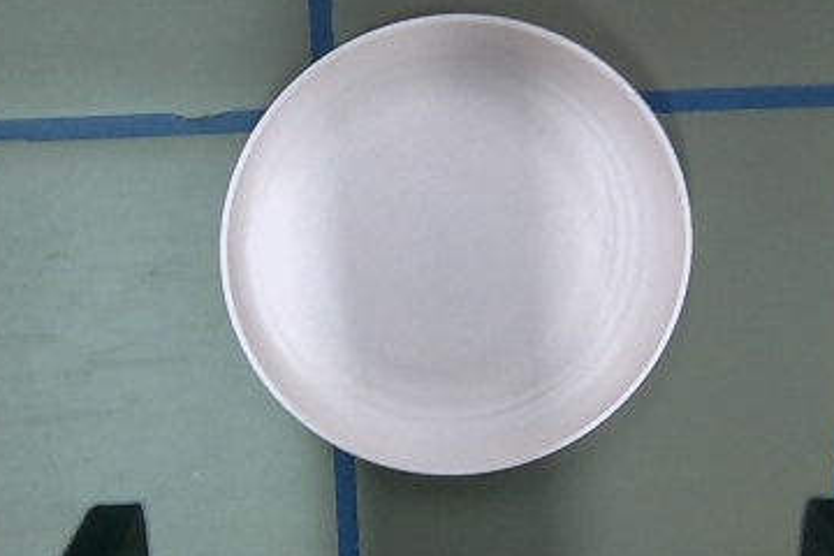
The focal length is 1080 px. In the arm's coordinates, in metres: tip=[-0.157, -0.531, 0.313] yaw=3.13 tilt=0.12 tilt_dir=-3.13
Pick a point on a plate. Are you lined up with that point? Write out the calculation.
Plate: pixel (455, 223)
Where the gripper would land: (352, 209)
Gap right in the picture ~ 0.044 m
Gap up in the picture ~ -0.007 m
Picture right, in the arm's axes = (cos(yaw), sin(yaw)) = (cos(3.13), sin(3.13)) = (-1.000, 0.012)
Picture up, in the arm's axes = (-sin(yaw), cos(yaw)) = (-0.012, -1.000)
Move = gap right * picture right + gap up * picture up = 0.044 * (-1.000, 0.012) + (-0.007) * (-0.012, -1.000) = (-0.044, 0.008) m
Goal = tip + move = (-0.157, -0.531) + (-0.044, 0.008) = (-0.201, -0.523) m
Distance to move = sqrt((-0.044)**2 + 0.008**2) = 0.045 m
Lined up (within 0.02 m)? 0.045 >= 0.02, so no
